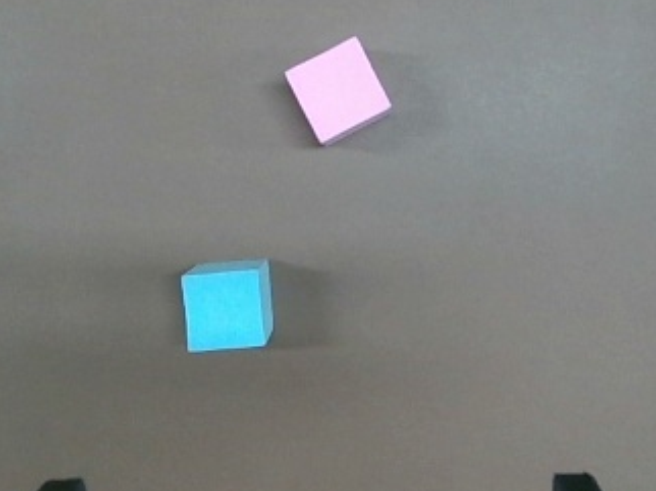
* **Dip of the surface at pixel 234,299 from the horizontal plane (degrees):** 1°
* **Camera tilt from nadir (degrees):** 8°
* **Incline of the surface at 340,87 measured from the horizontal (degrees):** 1°
